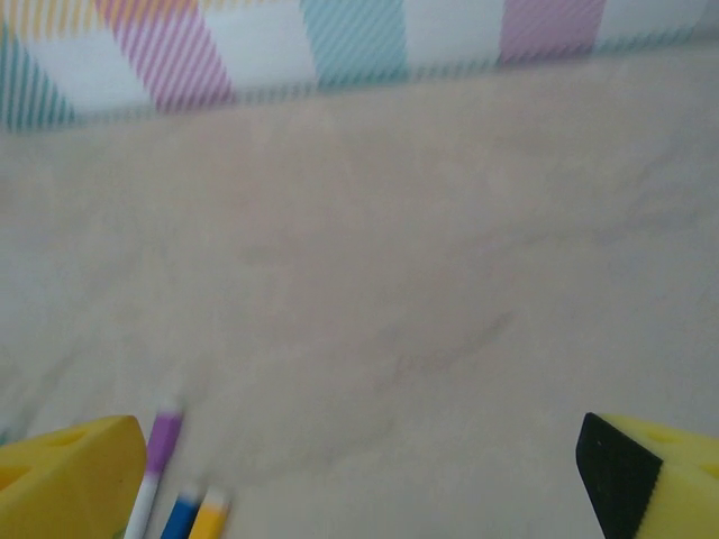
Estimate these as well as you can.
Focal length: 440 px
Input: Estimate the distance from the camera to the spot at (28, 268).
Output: 35.5 cm
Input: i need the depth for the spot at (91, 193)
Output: 39.3 cm
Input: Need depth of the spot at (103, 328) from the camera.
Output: 31.3 cm
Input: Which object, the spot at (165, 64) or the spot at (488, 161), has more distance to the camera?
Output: the spot at (165, 64)
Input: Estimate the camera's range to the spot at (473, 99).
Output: 38.4 cm
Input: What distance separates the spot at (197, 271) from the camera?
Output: 32.7 cm
